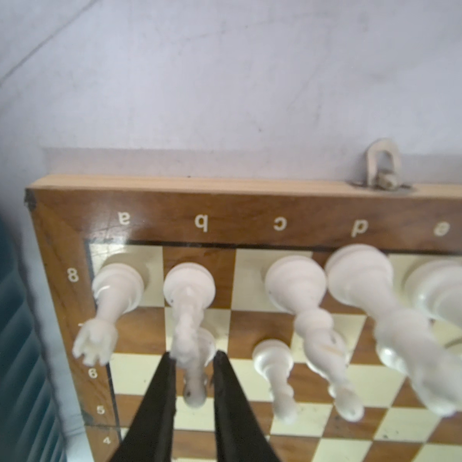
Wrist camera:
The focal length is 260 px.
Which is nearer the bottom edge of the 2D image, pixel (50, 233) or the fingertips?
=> the fingertips
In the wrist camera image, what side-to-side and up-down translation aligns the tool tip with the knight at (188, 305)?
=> left by 0.0 centimetres, up by 3.2 centimetres
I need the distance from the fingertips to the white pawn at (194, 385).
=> around 1.0 centimetres
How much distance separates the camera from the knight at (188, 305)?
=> around 7.7 centimetres
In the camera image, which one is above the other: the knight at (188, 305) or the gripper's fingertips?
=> the knight at (188, 305)
